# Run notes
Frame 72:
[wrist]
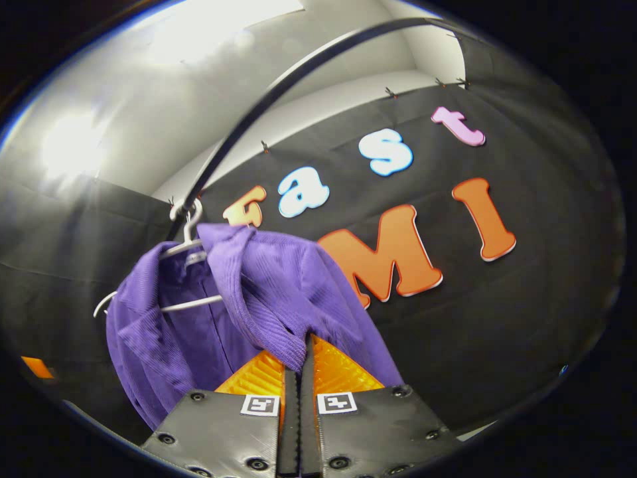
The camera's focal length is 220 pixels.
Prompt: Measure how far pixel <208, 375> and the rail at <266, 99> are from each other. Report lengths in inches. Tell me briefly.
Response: The distance is about 16.7 in.

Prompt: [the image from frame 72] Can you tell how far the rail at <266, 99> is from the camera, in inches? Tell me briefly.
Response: It's about 6.9 in away.

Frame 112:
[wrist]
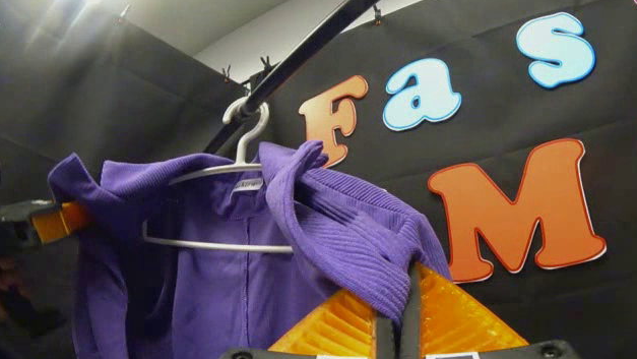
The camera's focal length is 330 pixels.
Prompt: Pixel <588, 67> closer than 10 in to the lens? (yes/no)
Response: no

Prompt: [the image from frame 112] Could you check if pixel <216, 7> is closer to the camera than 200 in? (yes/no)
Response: yes

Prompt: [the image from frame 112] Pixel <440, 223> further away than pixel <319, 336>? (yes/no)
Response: yes

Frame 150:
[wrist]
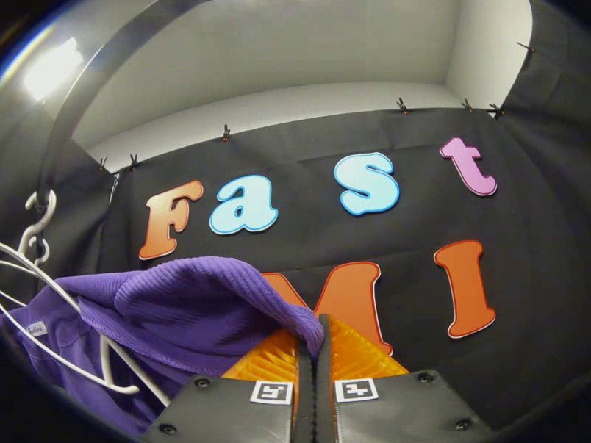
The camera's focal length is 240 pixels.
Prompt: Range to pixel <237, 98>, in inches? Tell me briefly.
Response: Somewhere near 73.8 in.

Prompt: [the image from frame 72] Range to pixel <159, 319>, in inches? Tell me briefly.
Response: 8.3 in from the camera.

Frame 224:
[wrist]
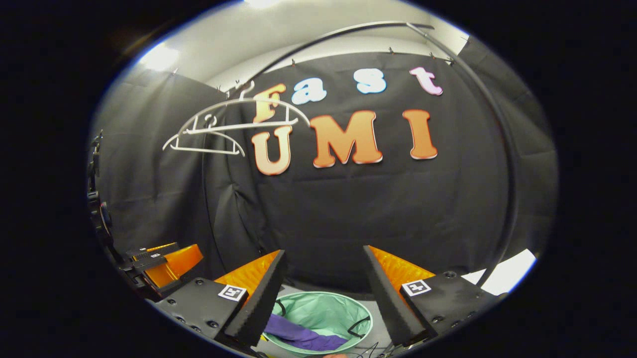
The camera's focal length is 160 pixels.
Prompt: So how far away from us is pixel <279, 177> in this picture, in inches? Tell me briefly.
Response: Its depth is about 38.4 in.

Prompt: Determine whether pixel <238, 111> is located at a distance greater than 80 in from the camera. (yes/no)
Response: no

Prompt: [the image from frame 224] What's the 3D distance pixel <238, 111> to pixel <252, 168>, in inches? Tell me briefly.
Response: Just about 22.8 in.

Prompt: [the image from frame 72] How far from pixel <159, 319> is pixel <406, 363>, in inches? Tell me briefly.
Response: Estimated: 29.5 in.

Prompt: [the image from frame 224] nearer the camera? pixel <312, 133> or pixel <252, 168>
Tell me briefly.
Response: Pixel <312, 133> is closest.

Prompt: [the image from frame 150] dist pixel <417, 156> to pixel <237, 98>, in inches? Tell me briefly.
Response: Estimated: 72.4 in.

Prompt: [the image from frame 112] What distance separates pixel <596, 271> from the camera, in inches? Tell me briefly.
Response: 19.0 in from the camera.

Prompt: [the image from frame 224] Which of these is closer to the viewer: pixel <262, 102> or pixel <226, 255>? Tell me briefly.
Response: Pixel <226, 255> is in front.

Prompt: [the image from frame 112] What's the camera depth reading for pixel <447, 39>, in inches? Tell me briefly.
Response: It's about 33.3 in away.

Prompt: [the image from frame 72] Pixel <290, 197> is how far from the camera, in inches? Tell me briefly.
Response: It's about 36.5 in away.

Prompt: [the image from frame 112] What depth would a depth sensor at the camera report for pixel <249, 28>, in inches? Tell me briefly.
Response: Depth: 97.6 in.

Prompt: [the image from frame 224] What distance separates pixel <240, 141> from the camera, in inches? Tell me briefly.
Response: That's 41.2 in.

